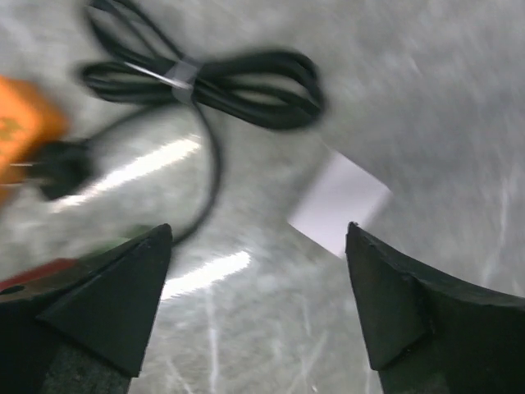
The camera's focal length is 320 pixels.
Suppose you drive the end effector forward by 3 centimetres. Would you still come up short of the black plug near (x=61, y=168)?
yes

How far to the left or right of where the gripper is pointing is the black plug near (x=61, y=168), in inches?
5.3 inches to the left

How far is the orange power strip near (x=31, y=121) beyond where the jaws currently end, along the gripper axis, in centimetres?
8.4 centimetres

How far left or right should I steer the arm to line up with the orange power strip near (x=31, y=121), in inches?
5.8 inches to the left

